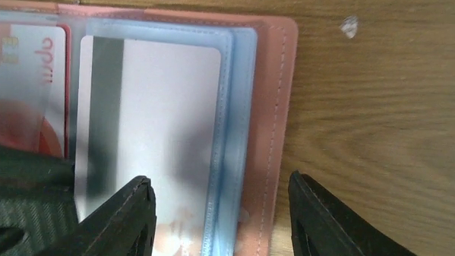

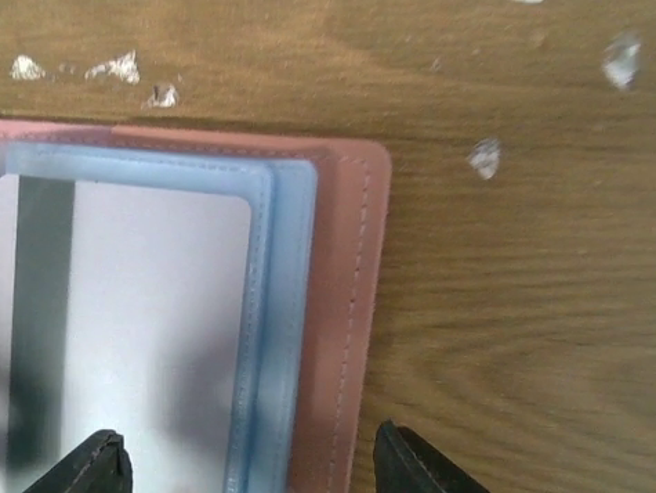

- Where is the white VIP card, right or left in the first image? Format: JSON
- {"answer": "left"}
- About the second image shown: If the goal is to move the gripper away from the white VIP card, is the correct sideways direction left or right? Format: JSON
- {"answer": "right"}
